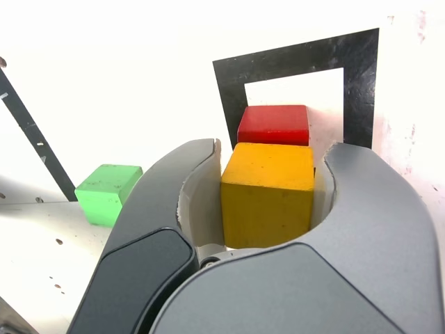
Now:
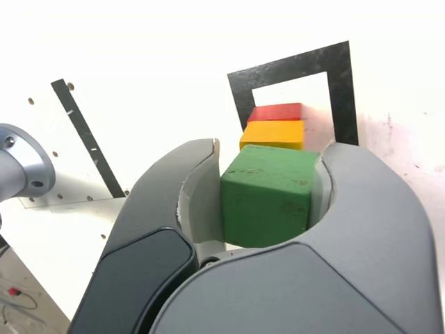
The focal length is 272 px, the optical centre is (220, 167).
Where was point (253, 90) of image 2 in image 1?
[246, 85]
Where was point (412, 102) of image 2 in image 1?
out of view
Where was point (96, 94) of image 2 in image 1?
[37, 75]
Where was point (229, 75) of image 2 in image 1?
[215, 63]
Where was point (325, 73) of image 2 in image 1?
[341, 69]
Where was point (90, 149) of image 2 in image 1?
[36, 144]
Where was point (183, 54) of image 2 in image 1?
[154, 30]
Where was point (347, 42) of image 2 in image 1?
[376, 30]
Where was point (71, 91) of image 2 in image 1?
[4, 68]
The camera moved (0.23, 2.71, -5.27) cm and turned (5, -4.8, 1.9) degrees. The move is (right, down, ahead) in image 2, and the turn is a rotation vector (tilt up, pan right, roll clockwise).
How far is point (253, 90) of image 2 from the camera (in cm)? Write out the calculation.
Same point in image 1: (246, 85)
Lens distortion: small
Without the rotation = (246, 85) rotated by (-5, 4.8, -1.9) degrees = (266, 108)
Parallax in y = 108 − 90 = 18 px
Pixels from centre = 108 − 167 = -59 px
Depth = (focal length × move down − pixels from centre × move ahead) ÷ parallax = (272 × 2.71 − (-59) × (-5.27)) ÷ 18 = (737.12 − 310.93) ÷ 18 = 426.19 ÷ 18 = 23.7 cm
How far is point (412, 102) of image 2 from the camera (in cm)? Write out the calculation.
Same point in image 1: out of view, so can't triangulate
Depth ≈ 20.7 cm
